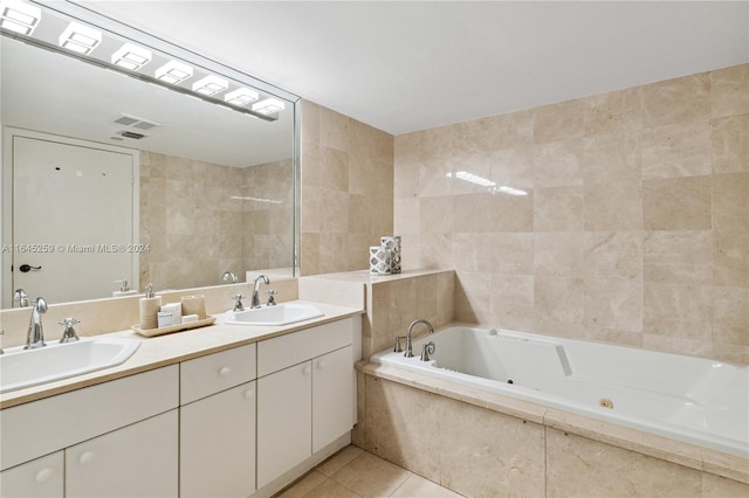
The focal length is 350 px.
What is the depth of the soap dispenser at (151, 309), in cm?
170.5
